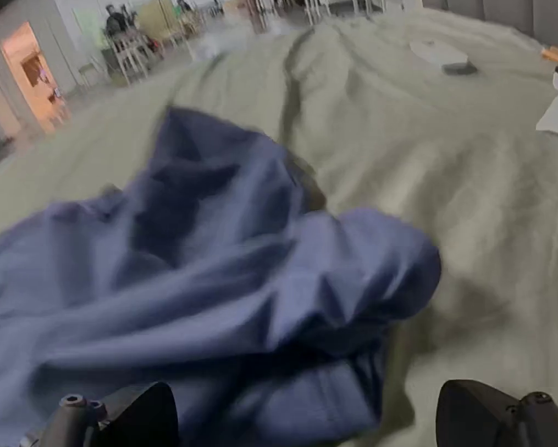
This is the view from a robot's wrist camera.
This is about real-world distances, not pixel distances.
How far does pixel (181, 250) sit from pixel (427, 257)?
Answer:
15cm
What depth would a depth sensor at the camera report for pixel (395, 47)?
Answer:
45cm
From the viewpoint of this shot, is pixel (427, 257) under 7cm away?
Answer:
no
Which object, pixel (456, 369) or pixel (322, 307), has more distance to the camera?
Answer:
pixel (322, 307)
